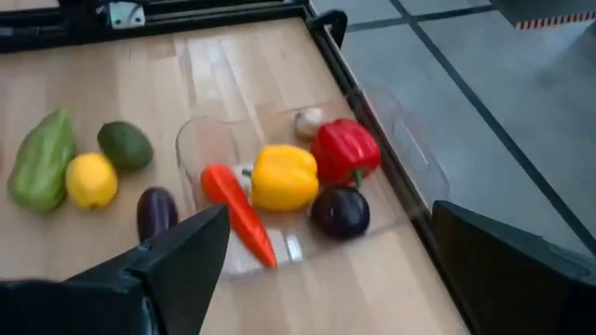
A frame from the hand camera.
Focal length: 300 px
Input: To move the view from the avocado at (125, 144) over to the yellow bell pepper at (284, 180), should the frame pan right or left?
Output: right
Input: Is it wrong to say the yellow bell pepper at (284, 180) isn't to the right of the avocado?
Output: yes
